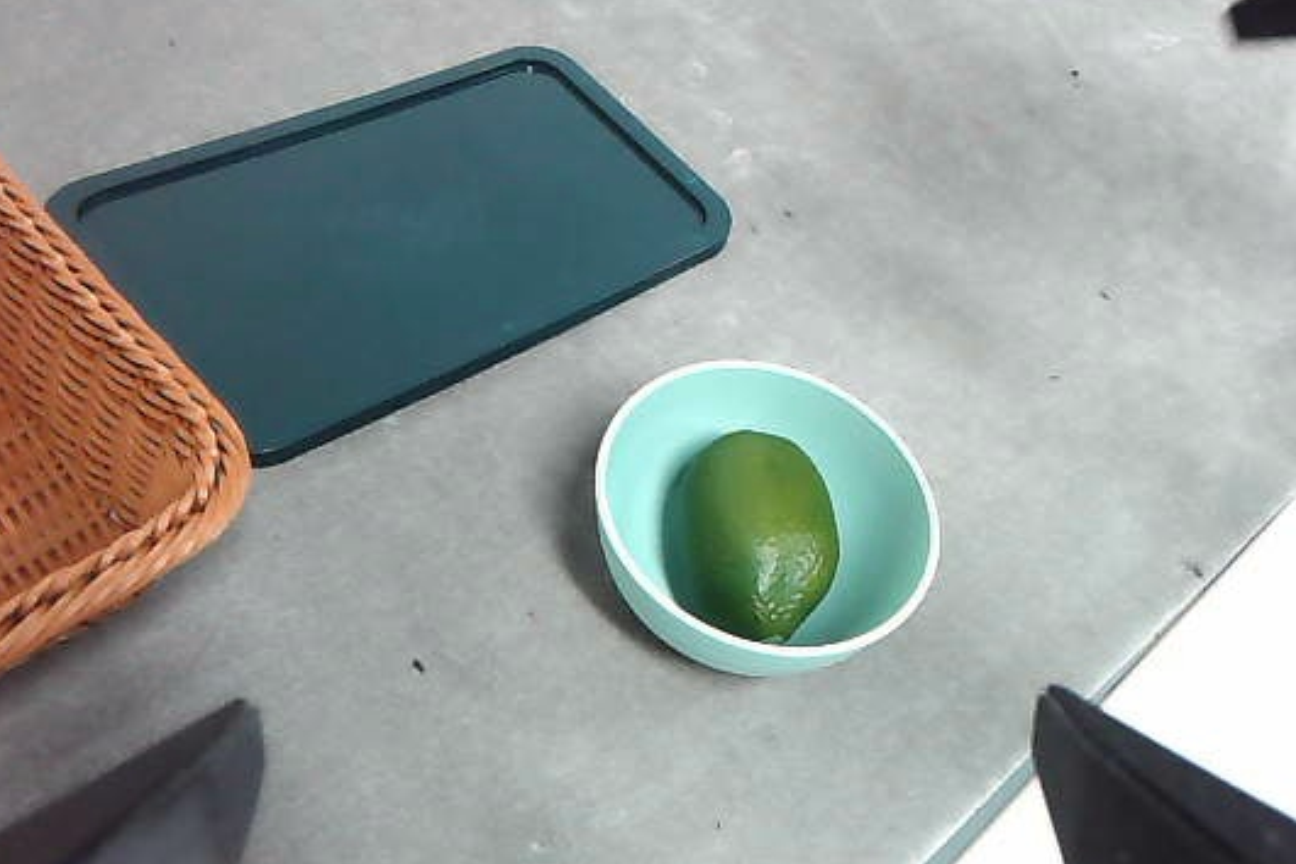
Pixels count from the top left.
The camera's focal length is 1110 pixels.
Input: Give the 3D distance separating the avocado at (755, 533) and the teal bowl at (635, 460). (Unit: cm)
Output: ~5.6cm
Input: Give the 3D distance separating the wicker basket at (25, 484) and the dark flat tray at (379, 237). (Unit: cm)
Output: ~17.9cm
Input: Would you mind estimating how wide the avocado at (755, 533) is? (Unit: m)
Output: It's about 0.053m across.
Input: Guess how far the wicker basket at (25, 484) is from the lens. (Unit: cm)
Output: Maybe 37.8cm.
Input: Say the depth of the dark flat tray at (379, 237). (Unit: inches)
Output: Somewhere near 19.2in.
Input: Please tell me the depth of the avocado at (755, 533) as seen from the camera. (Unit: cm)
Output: I'd estimate 38.2cm.
